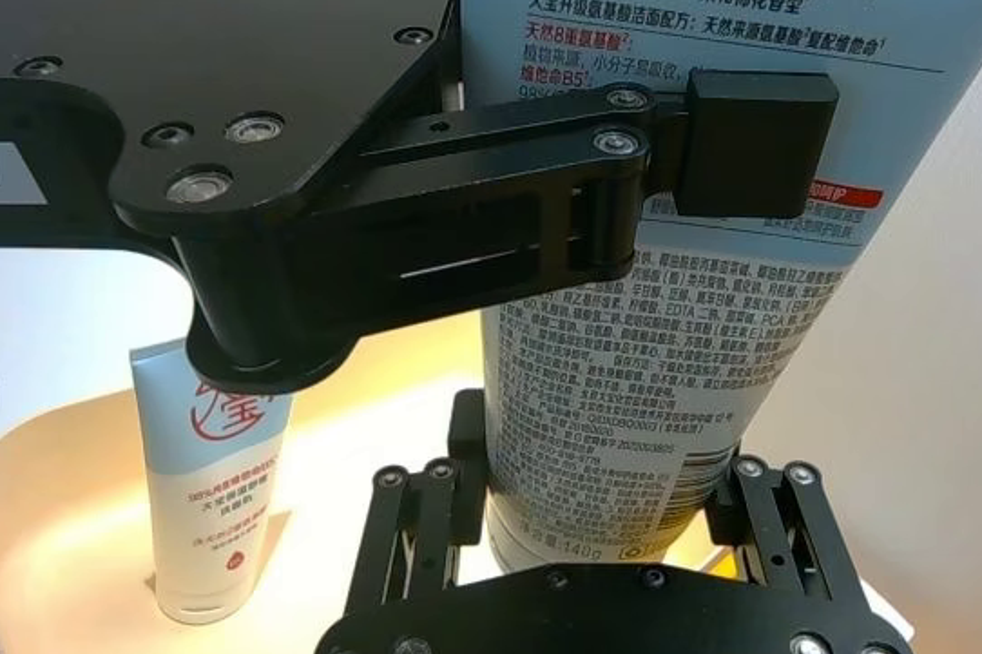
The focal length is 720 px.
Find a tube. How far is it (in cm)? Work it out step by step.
Position in the image: (211, 442)
Endpoints: (150, 486), (274, 473)
Apparent size = √((274 − 150)² + (486 − 473)²) = 125 px
True size ≈ 5.3 cm
Distance from the camera = focal length × true size / apparent size = 720 × 5.3 / 125 = 30.5 cm
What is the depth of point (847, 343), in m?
0.376
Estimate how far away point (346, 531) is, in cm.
42.5
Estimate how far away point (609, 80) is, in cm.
9.1
